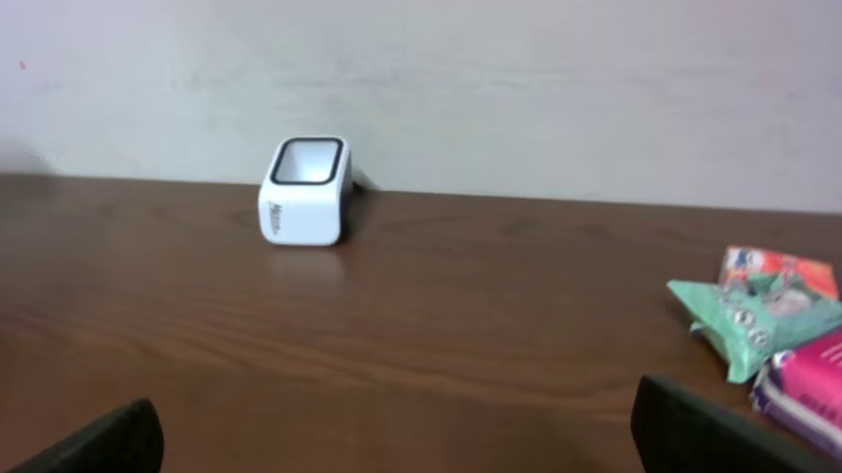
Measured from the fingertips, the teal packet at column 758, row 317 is 34 centimetres away.
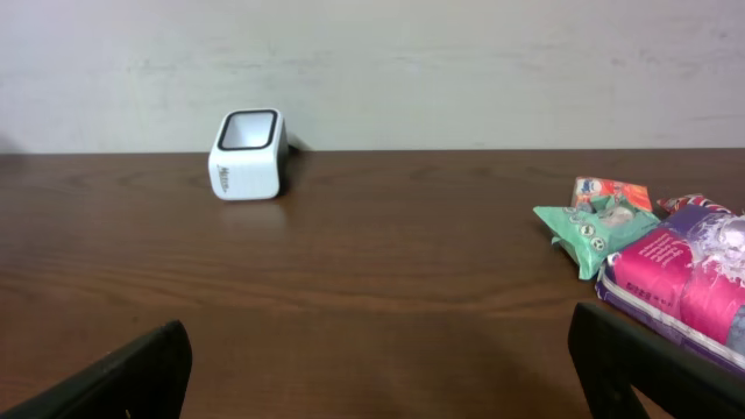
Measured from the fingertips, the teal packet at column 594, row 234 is 32 centimetres away.
